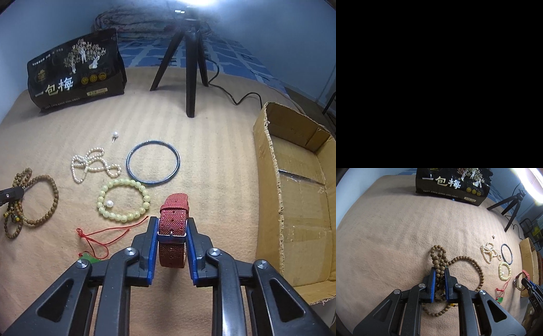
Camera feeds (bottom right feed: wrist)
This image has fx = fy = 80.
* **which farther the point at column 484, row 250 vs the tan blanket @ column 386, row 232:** point at column 484, row 250
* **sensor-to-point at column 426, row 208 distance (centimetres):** 18.0
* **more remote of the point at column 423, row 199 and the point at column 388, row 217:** point at column 423, row 199
